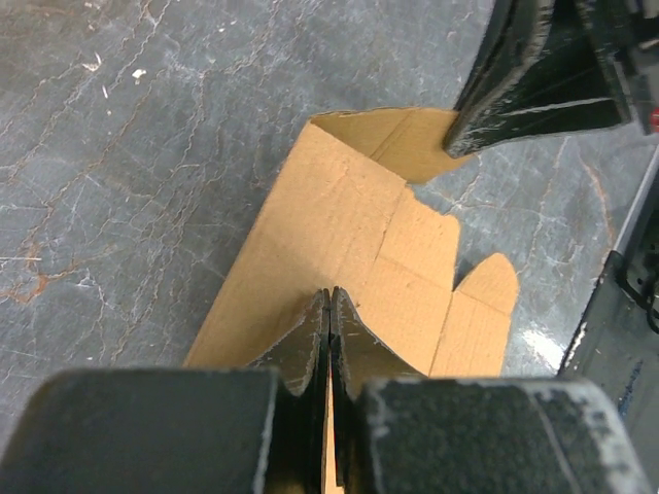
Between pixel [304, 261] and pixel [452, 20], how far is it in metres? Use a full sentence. As the crow flies, pixel [452, 20] to pixel [304, 261] is 0.297 m.
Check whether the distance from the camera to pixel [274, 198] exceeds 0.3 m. No.
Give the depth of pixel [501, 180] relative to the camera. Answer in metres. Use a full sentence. Relative to the camera, pixel [501, 180] sits at a depth of 0.322 m.
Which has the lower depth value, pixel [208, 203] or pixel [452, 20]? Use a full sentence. Between pixel [208, 203] and pixel [452, 20], the one that comes first in depth is pixel [208, 203].
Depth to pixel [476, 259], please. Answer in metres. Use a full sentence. Pixel [476, 259] appears at a camera distance of 0.297 m.
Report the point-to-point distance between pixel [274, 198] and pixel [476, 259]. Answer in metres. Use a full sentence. The 3D distance between pixel [274, 198] and pixel [476, 259] comes to 0.189 m.
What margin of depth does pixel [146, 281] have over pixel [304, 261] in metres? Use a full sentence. The camera's distance to pixel [146, 281] is greater than its distance to pixel [304, 261] by 0.061 m.
